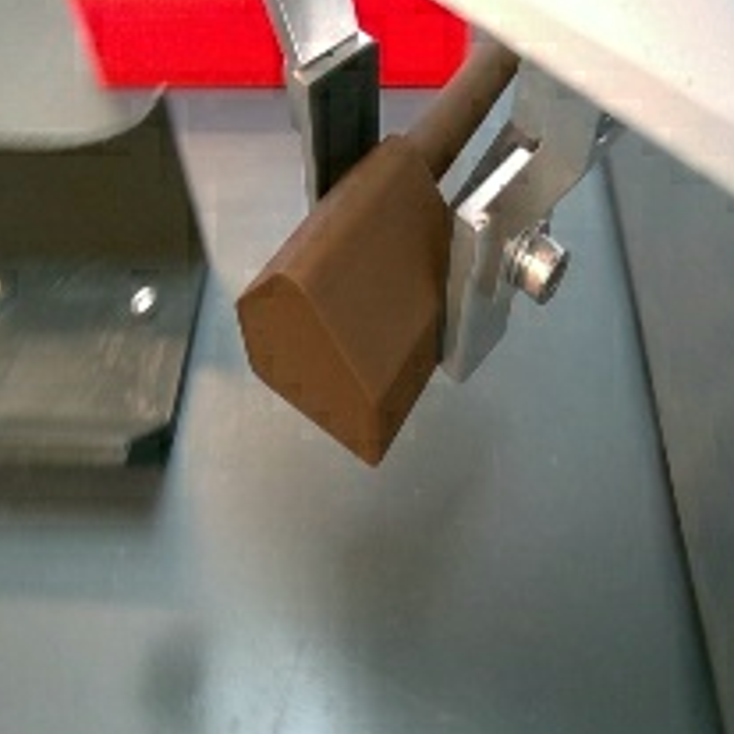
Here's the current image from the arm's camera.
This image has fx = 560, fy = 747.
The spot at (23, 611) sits 0.21 metres from the camera.
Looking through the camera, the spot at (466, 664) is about 0.19 metres away.
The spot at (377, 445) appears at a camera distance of 0.12 metres.
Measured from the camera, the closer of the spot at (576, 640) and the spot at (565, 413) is the spot at (576, 640).
